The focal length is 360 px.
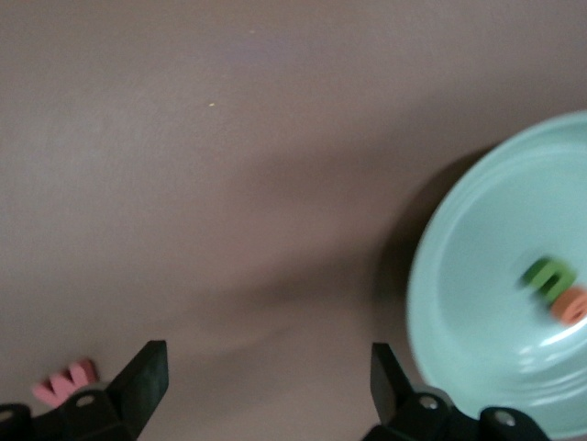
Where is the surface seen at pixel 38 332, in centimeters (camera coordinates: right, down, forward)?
(-16.0, 6.8, 21.9)

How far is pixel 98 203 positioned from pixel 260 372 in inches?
5.72

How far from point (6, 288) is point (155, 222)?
100 millimetres

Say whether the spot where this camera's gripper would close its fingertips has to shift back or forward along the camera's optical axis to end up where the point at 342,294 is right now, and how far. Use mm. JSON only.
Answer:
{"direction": "forward", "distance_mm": 60}

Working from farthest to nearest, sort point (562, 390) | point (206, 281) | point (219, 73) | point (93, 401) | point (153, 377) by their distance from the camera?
point (562, 390)
point (206, 281)
point (219, 73)
point (153, 377)
point (93, 401)

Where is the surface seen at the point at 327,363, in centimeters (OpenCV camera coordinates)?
(2.1, 9.3, 23.3)

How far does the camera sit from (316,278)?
221 millimetres

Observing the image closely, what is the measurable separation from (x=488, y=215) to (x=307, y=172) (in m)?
0.11

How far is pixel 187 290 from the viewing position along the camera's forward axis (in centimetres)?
21.8

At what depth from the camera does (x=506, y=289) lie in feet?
0.73

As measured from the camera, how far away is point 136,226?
20.8 centimetres

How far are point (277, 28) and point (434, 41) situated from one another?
0.09 metres

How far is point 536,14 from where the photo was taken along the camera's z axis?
0.642ft

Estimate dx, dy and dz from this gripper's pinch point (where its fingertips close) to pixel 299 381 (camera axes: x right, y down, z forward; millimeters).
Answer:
(13, 46, 71)

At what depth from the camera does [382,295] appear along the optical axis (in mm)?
225

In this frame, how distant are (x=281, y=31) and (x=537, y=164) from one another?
16.4 cm

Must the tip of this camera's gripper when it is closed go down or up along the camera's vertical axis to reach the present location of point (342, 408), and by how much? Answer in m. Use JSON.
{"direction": "down", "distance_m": 0.067}

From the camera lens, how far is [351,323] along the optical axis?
22.8 cm

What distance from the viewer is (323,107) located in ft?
0.66

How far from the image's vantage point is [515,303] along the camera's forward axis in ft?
0.74

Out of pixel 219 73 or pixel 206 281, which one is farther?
pixel 206 281

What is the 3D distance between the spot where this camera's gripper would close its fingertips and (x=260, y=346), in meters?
0.07

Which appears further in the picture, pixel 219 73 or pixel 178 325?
pixel 178 325

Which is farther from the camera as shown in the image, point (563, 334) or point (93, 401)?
point (563, 334)

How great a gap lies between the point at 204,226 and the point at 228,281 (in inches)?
1.46

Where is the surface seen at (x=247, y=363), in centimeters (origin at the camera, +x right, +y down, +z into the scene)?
(-3.2, 9.2, 23.0)

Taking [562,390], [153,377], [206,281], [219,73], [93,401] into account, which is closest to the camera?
[93,401]
